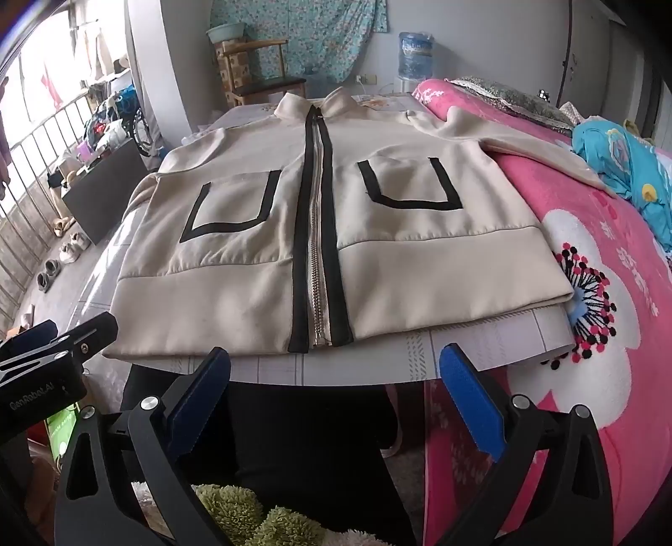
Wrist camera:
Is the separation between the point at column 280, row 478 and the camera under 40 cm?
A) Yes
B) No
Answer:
A)
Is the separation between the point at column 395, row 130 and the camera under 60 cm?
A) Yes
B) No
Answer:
A)
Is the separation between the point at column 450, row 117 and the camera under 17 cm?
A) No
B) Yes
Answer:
A)
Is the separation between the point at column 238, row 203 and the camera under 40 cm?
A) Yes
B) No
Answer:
A)
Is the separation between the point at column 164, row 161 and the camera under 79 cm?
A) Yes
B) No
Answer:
A)
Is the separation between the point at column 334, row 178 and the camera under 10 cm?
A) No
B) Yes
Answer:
A)
